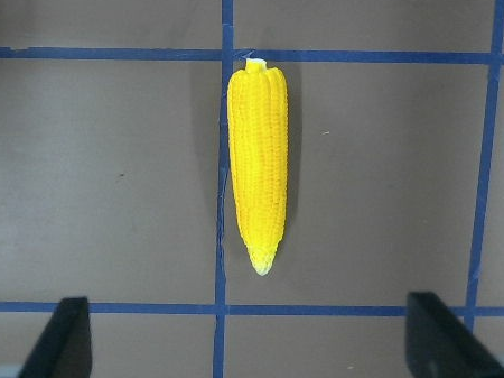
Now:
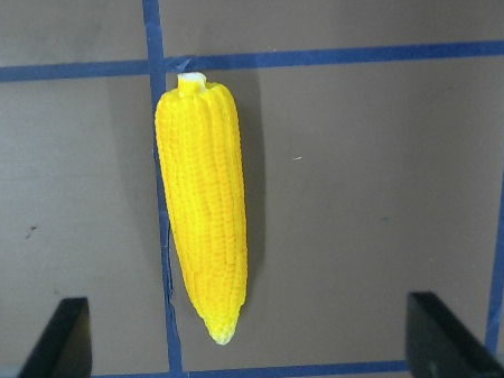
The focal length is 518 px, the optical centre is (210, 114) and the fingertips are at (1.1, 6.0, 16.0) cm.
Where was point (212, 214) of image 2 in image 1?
[266, 161]
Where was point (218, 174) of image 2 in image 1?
[272, 130]
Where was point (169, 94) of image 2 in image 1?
[239, 72]
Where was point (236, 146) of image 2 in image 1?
[286, 113]
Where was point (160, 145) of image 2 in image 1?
[231, 107]
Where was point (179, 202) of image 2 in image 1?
[242, 151]
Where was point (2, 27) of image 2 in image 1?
[118, 19]
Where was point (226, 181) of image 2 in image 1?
[277, 136]
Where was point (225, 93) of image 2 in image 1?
[280, 73]
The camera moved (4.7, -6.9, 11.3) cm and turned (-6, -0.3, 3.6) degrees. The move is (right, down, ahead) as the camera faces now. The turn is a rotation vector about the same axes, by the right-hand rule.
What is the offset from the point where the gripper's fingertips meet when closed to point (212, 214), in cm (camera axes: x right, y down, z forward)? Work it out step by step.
Same point in image 1: (266, 161)
Lens distortion: small
With the camera's turn undone = (266, 161) rotated by (6, 0.3, -3.6) degrees = (270, 103)
Shift in y = 103 − 214 = -111 px
Pixels from centre = 103 − 114 = -11 px
Depth = (focal length × move down − pixels from centre × move ahead) / shift = (518 × (-6.9) − (-11) × 11.3) / (-111) = (-3574.2 − (-124.3)) / (-111) = -3449.9 / (-111) = 31.1 cm
Right of the camera = (x − centre x) × depth / focal length = (212 − 210) × 31.1 / 518 = 0.1 cm
Down from the camera = (y − centre y) × depth / focal length = (214 − 114) × 31.1 / 518 = 6.0 cm
Offset = (right, down, depth) − fingertips = (0.1, 6.0, 31.1) − (1.1, 6.0, 16.0) = (-1.0, 0.0, 15.1) cm
Would the fingertips close on that exact spot? no
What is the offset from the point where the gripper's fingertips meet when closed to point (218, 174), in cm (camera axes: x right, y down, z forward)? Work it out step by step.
Same point in image 1: (272, 130)
Lens distortion: small
With the camera's turn undone = (272, 130) rotated by (6, 0.3, -3.6) degrees = (274, 72)
Shift in y = 72 − 174 = -102 px
Pixels from centre = 72 − 114 = -42 px
Depth = (focal length × move down − pixels from centre × move ahead) / shift = (518 × (-6.9) − (-42) × 11.3) / (-102) = (-3574.2 − (-474.6)) / (-102) = -3099.6 / (-102) = 30.4 cm
Right of the camera = (x − centre x) × depth / focal length = (218 − 210) × 30.4 / 518 = 0.5 cm
Down from the camera = (y − centre y) × depth / focal length = (174 − 114) × 30.4 / 518 = 3.5 cm
Offset = (right, down, depth) − fingertips = (0.5, 3.5, 30.4) − (1.1, 6.0, 16.0) = (-0.6, -2.5, 14.4) cm
Would the fingertips close on that exact spot? no
